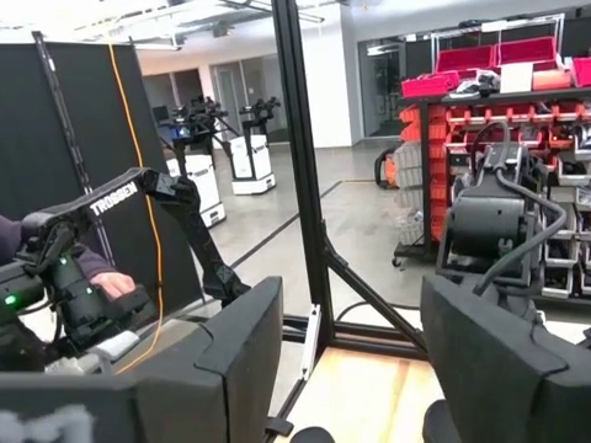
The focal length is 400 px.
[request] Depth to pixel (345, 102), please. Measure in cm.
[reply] Estimated at 592.9 centimeters.
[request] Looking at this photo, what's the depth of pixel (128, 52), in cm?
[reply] 239.4 centimeters, roughly.
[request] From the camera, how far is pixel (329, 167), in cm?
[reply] Close to 582.3 centimeters.
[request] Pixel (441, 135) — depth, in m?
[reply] Roughly 2.478 meters.
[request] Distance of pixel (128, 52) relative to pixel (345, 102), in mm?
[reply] About 4014 millimeters, straight-line.
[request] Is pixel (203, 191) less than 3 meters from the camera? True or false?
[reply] false
